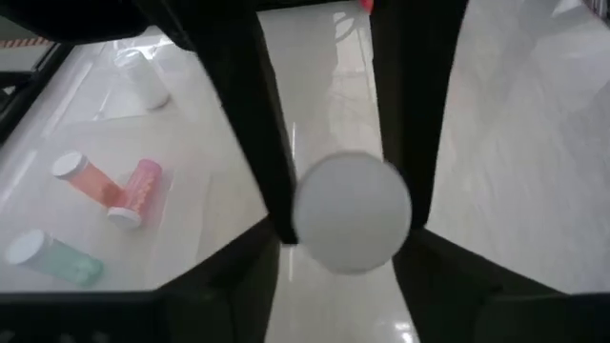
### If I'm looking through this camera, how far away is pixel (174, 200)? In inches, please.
11.4 in.

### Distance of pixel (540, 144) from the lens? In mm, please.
I'd say 271 mm.

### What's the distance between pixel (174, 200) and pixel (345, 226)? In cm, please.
Somewhere around 26.2 cm.

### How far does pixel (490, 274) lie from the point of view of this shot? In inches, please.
Its depth is about 2.6 in.

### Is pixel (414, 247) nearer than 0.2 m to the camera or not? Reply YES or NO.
YES.

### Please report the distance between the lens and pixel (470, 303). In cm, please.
6.2 cm, roughly.

